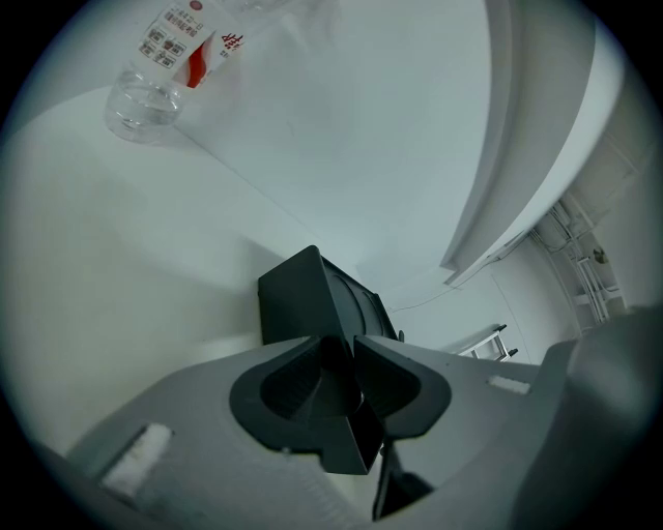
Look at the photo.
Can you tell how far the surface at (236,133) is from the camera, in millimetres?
153mm
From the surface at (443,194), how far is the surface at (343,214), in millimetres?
343mm
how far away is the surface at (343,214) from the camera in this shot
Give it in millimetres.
372mm
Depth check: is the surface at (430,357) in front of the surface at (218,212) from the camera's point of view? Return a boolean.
true
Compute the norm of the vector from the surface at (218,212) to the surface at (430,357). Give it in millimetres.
219mm
